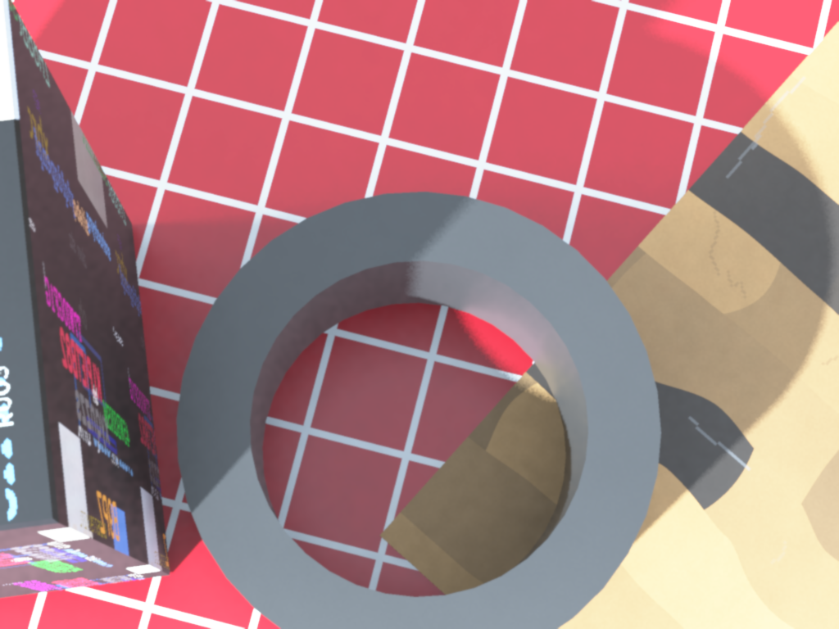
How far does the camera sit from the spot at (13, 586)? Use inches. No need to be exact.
16
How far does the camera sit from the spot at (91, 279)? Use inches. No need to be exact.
14
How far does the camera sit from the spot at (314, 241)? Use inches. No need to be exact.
16
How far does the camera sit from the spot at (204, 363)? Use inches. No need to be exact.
16
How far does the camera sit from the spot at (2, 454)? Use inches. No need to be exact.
11
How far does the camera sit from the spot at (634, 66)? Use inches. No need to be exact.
19
